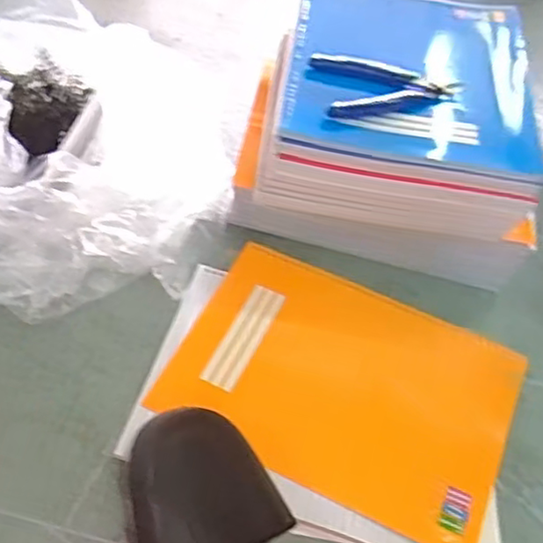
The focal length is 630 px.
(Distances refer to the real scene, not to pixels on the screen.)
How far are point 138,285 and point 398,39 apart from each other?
33.4cm

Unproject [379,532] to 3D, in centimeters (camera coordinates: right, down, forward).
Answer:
(7.1, 17.6, 42.3)

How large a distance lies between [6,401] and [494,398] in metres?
0.364

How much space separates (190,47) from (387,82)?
313 millimetres

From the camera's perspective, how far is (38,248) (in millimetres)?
499

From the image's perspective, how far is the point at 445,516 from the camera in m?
0.445

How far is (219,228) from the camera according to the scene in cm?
61.2

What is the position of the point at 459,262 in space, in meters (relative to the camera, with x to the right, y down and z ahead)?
(0.156, -0.002, 0.599)

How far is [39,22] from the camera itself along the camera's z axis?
657 mm

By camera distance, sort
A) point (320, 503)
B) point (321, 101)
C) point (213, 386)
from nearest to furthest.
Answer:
point (320, 503) → point (213, 386) → point (321, 101)

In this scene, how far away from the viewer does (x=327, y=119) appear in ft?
1.803

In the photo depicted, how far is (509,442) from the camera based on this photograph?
0.510 m

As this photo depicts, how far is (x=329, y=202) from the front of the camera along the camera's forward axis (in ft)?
1.864

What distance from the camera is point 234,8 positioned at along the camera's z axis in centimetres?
89.5

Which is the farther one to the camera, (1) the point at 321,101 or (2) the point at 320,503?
(1) the point at 321,101

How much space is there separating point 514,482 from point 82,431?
31.9 cm

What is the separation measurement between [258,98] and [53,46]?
8.54 inches

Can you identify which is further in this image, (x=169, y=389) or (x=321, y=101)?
(x=321, y=101)

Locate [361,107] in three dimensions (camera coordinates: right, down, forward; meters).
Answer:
(0.065, -0.124, 0.558)

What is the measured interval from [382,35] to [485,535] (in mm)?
450

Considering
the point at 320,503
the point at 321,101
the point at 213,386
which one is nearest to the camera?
the point at 320,503

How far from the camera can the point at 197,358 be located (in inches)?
19.30
